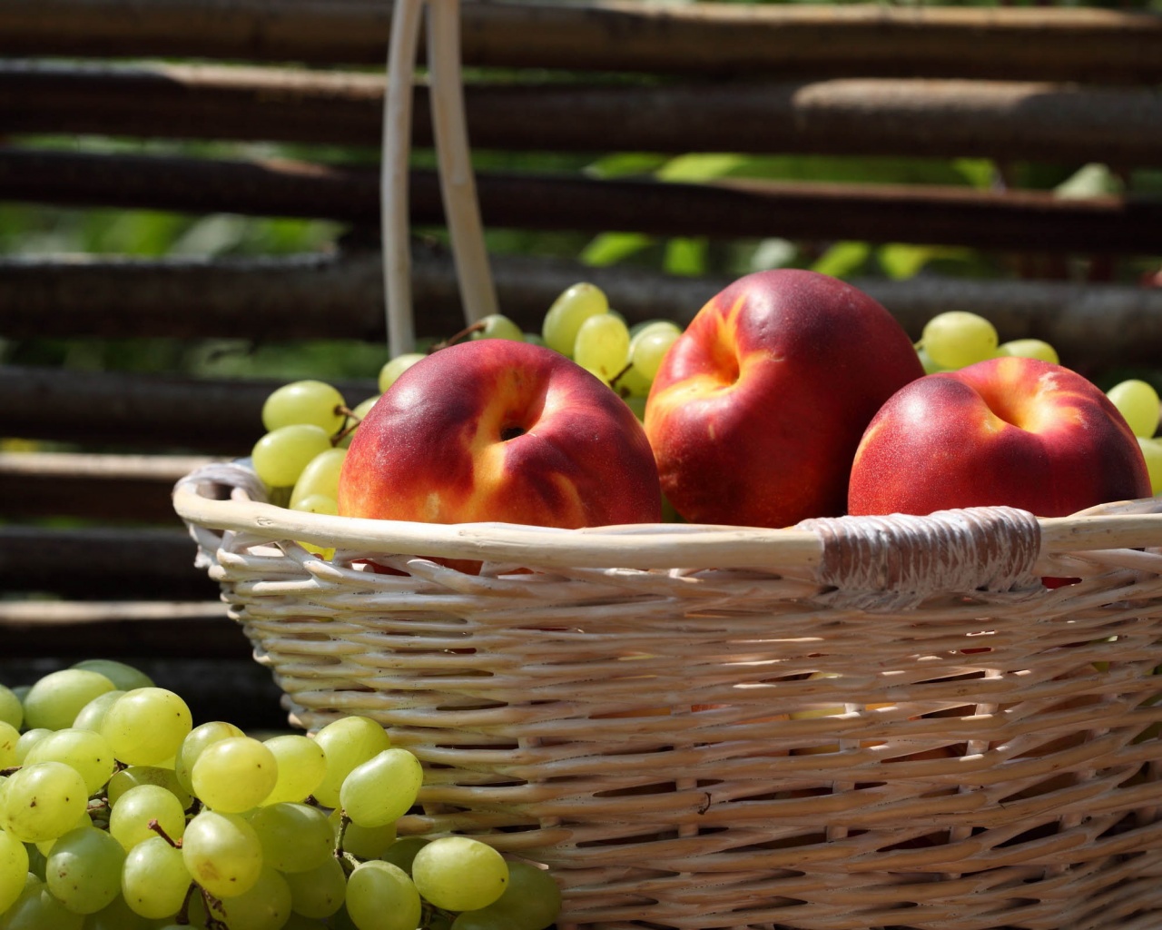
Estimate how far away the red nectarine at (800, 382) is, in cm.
113.7
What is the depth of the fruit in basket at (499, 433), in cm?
110.0
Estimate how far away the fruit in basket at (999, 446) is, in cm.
110.0
